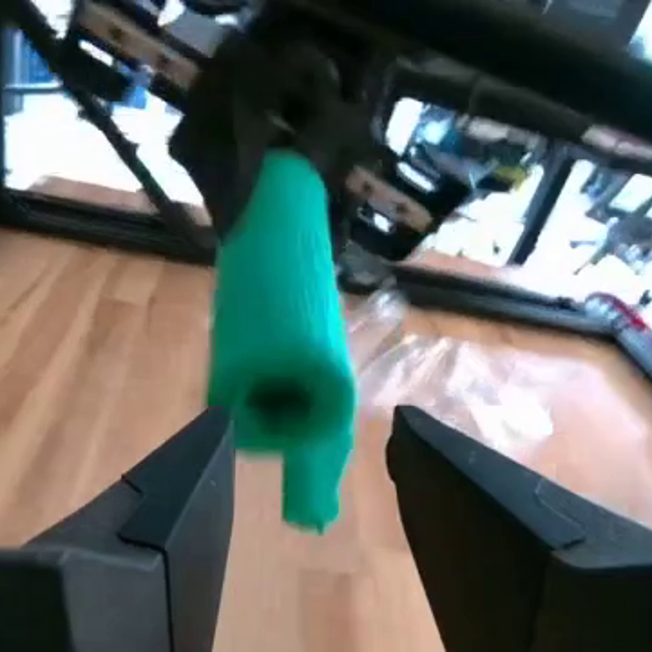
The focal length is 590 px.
- lens-to-teal bandage roll distance: 128 millimetres.
- gripper-frame up/down to the teal bandage roll: Up 2 millimetres.
- sideways offset of the teal bandage roll from fingertips: Left 7 millimetres.
